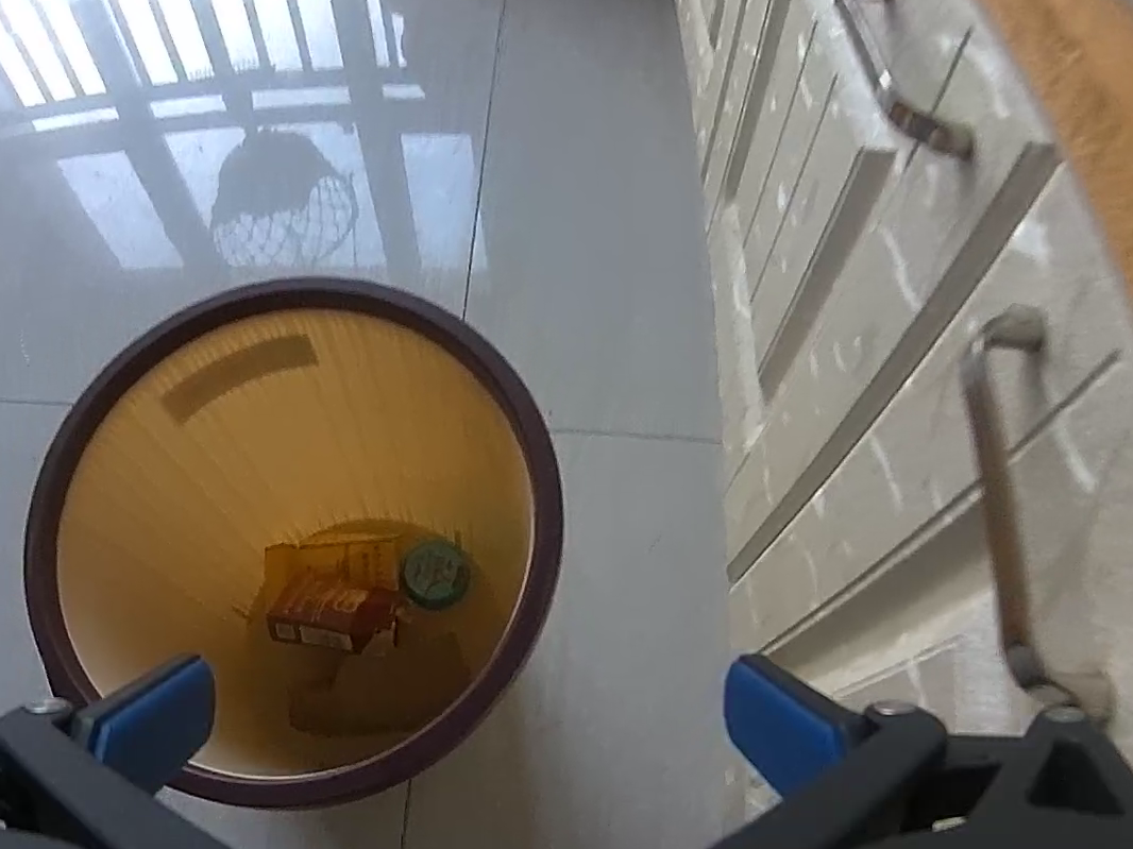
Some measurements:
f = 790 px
The small green round lid seen at <436, 571> width? A rough figure will do.

0.05m

What's the z-distance of the small green round lid seen at <436, 571> from the camera? A rough figure will do.

0.56m

What's the camera's distance to the red-brown carton seen at <332, 616>? A rough figure will do.

0.50m

